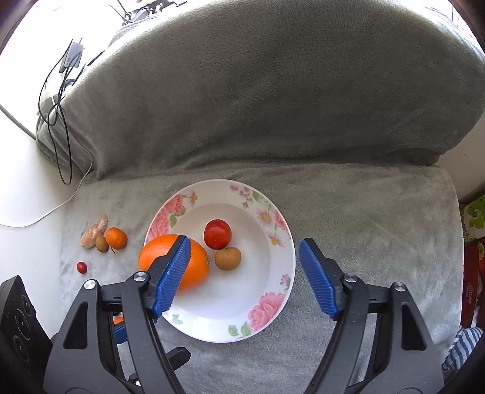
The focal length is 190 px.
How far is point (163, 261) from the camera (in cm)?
8.6
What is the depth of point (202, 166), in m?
0.275
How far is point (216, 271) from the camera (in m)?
0.197
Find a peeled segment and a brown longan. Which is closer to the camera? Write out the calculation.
Peeled segment: pixel (94, 232), depth ≈ 26.0 cm
Brown longan: pixel (228, 258), depth ≈ 18.1 cm
Depths: 18.1 < 26.0
Closer to the camera: brown longan
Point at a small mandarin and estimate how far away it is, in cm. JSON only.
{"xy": [116, 238], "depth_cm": 23.0}
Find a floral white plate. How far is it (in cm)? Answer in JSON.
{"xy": [273, 291], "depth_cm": 15.6}
